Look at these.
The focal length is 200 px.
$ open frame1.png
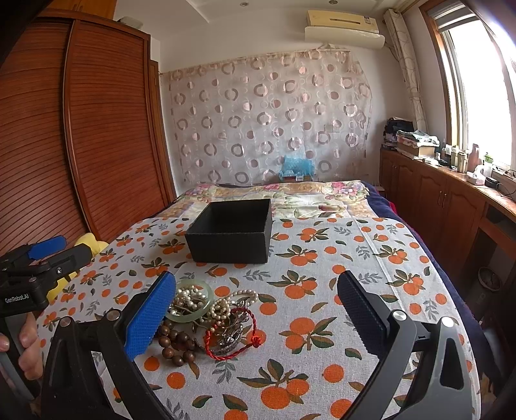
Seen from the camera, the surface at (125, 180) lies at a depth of 989 mm.
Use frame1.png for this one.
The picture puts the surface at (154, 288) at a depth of 83 mm.
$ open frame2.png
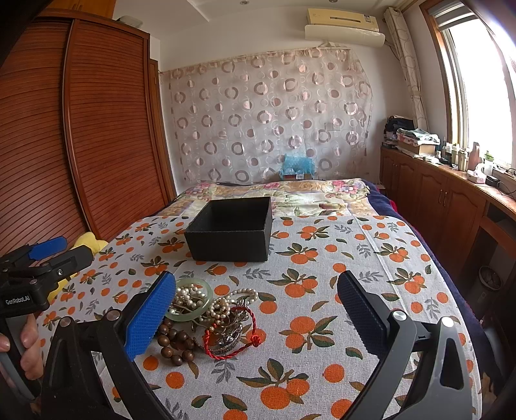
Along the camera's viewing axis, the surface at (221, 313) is 194 mm out.
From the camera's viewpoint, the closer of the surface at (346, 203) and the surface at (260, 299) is the surface at (260, 299).
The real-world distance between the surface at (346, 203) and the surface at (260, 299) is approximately 1030 mm.
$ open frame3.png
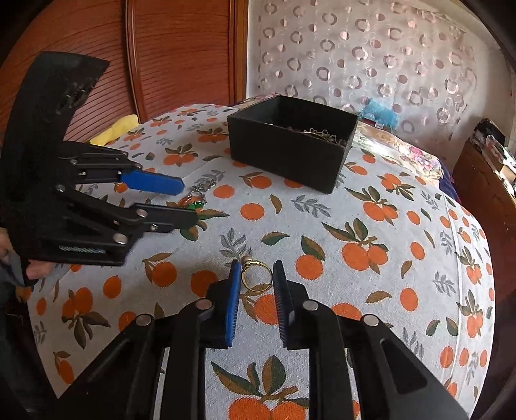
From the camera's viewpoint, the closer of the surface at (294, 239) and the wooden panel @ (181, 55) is the surface at (294, 239).
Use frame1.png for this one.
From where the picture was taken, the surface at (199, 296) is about 243 mm away.
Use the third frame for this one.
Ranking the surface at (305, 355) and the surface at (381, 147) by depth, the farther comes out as the surface at (381, 147).
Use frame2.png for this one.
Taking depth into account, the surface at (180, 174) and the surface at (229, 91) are 1160 mm apart.
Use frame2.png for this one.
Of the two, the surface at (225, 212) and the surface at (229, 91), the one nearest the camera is the surface at (225, 212).
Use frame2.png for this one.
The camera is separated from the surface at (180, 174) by 2315 mm.
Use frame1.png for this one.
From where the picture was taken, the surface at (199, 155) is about 2186 mm away.
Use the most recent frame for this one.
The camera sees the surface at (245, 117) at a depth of 216 mm.
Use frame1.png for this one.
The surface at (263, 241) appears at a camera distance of 283 mm.
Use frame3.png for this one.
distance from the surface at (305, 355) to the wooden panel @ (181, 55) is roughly 1183 mm
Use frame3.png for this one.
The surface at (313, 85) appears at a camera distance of 1638 mm.
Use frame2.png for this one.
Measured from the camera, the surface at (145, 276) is 289 mm away.
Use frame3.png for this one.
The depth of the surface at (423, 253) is 144 mm.
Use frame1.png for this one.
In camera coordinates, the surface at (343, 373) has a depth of 134 mm.
